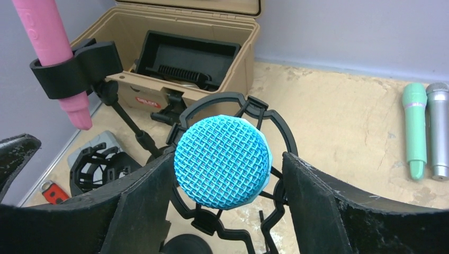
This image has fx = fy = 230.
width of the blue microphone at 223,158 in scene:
2 in
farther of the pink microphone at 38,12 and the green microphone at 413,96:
The green microphone
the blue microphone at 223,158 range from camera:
5 in
